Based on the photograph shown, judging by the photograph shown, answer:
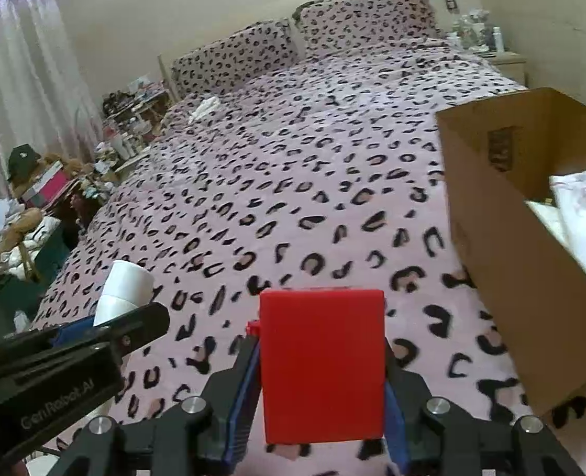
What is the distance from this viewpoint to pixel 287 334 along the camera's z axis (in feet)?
0.303

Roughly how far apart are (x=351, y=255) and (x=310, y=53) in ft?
5.101

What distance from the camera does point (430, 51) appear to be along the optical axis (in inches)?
44.66

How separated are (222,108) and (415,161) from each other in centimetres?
118.0

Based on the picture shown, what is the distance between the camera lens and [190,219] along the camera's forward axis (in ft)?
2.056

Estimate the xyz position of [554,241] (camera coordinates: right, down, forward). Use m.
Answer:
(0.134, -0.001, 0.125)

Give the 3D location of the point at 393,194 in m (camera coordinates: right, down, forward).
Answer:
(0.139, -0.063, 0.431)

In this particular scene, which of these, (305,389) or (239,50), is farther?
(239,50)

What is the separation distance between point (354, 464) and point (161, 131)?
162.5 cm

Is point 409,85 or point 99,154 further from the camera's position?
point 99,154

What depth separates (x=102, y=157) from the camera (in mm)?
1758

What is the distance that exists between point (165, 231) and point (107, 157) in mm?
1559

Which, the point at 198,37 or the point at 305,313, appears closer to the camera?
the point at 305,313

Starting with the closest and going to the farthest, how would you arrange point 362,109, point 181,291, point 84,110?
point 181,291 → point 362,109 → point 84,110

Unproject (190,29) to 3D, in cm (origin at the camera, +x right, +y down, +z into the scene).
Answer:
(-64.9, -129.3, 161.2)

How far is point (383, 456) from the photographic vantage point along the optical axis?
0.209 meters

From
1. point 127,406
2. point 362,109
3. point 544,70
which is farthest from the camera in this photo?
point 544,70

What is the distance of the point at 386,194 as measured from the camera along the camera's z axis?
17.25 inches

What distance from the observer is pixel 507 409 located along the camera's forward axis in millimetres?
194

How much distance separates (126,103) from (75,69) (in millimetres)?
488

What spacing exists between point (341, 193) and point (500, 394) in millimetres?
357

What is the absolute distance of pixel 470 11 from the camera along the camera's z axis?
1.374 metres

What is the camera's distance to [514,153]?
263 millimetres
